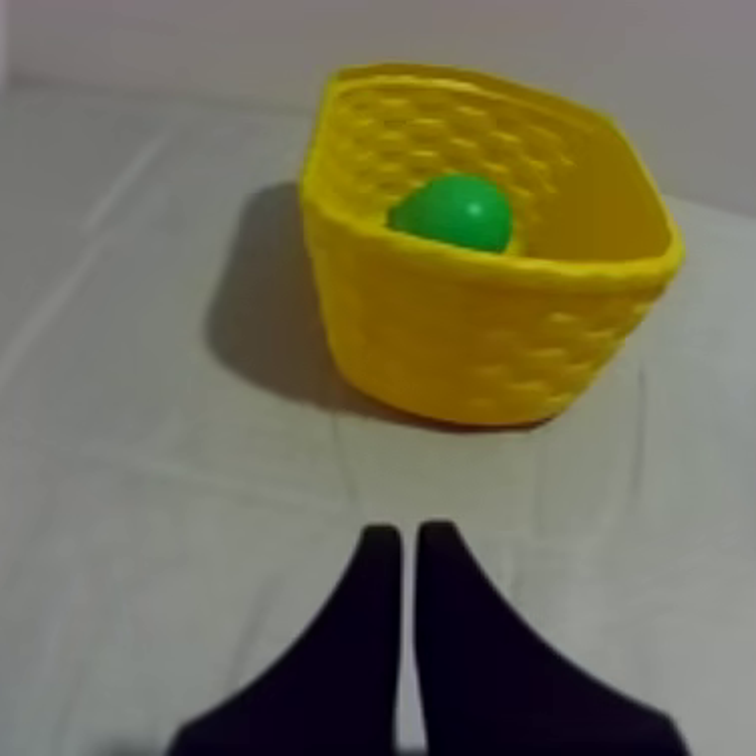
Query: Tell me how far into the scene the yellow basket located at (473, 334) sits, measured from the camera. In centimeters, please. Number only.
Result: 34.6
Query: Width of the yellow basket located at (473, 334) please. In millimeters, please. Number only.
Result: 168
